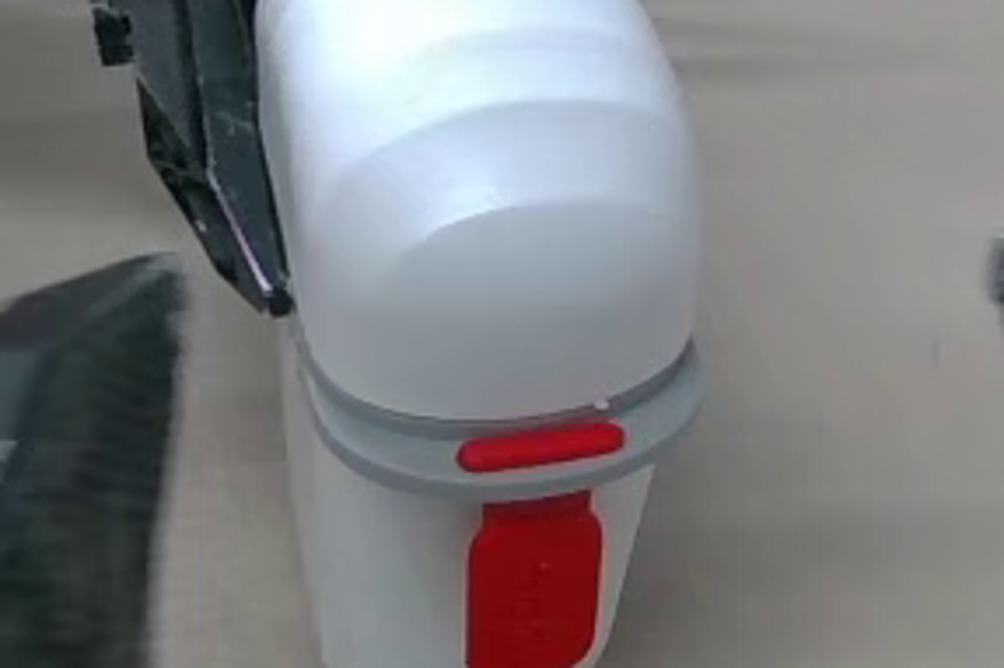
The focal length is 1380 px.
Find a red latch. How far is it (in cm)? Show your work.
Position in the image: (536, 589)
Opposite edges: (467, 589), (603, 589)
Size in pixels = 603 − 467 = 136 px
Real size ≈ 1.6 cm
Depth = focal length × real size / size in pixels = 1380 × 1.6 / 136 = 16.2 cm
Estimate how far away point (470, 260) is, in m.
0.129
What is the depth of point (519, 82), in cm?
13.4
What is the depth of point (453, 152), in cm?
13.1
